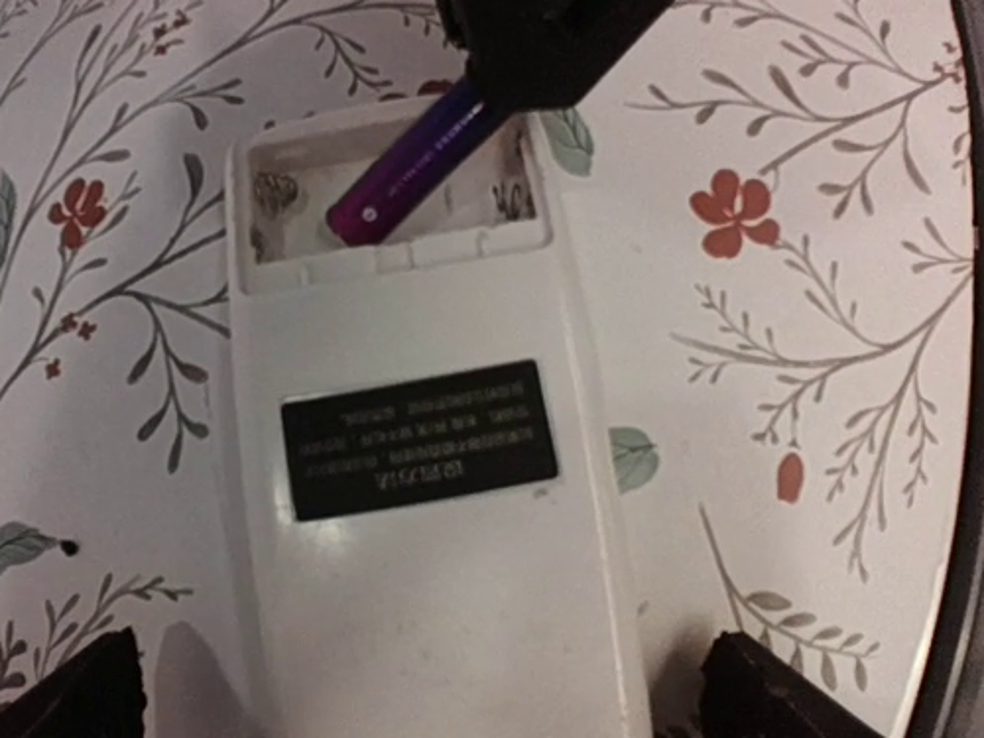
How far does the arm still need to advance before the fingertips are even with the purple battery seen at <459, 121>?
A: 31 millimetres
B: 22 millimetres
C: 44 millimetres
C: 44 millimetres
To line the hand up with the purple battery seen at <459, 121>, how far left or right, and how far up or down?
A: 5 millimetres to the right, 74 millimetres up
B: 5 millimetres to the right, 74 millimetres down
A: 5 millimetres to the right, 74 millimetres up
